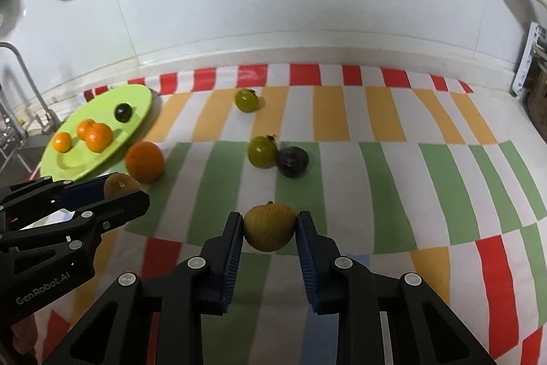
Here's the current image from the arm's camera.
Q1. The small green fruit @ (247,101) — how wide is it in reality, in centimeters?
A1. Probably around 3 centimeters.

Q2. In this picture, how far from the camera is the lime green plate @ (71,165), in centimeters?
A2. I'd estimate 24 centimeters.

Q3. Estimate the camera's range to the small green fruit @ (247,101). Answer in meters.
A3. The depth is 0.26 meters.

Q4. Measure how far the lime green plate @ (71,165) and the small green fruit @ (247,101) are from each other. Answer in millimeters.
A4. Approximately 264 millimeters.

